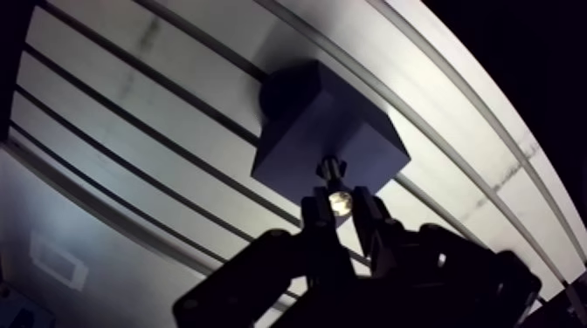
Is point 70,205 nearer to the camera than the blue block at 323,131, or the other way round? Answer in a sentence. The blue block at 323,131 is nearer the lens.
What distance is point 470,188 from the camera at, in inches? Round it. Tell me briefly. Close to 12 inches.
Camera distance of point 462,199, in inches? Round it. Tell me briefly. Maybe 12 inches.
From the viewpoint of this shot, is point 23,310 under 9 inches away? no
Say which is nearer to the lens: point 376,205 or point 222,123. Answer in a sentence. It looks like point 376,205 is nearer.
